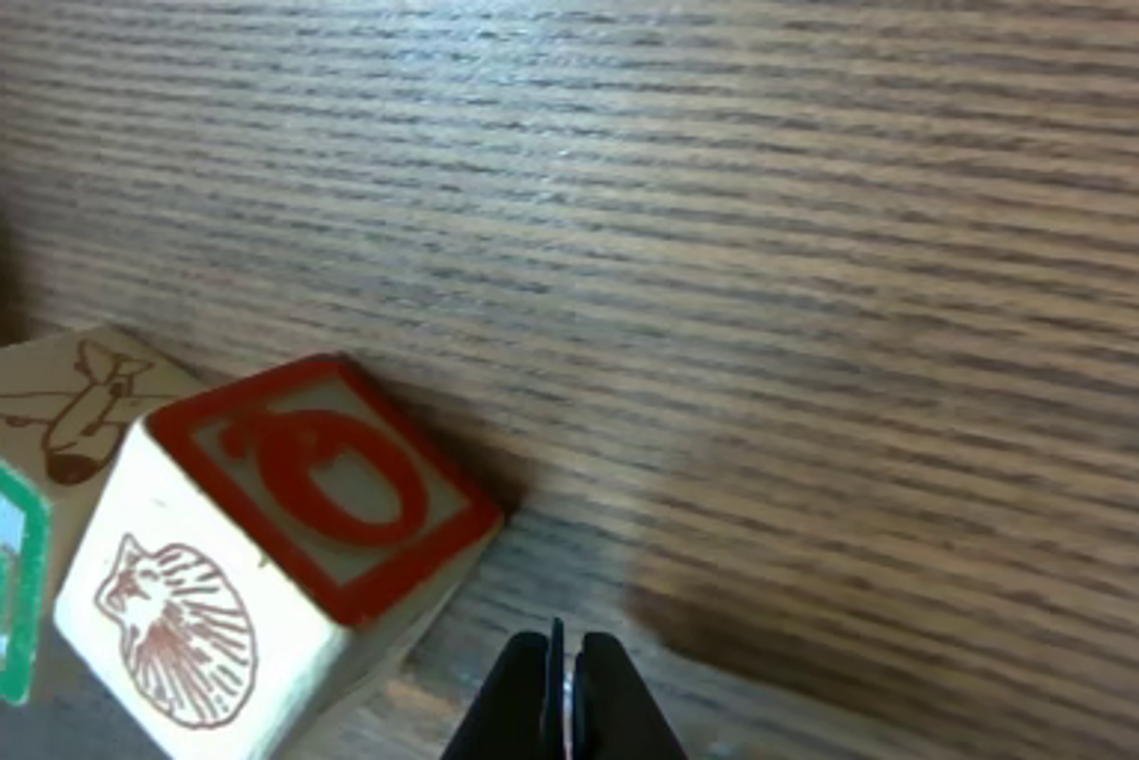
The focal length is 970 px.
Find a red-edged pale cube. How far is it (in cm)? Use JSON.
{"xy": [289, 532], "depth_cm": 8.9}
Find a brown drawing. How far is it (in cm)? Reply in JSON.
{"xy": [170, 598], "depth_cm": 9.2}
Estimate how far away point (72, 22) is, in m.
0.124
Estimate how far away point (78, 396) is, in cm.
11.5
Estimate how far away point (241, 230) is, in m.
0.118
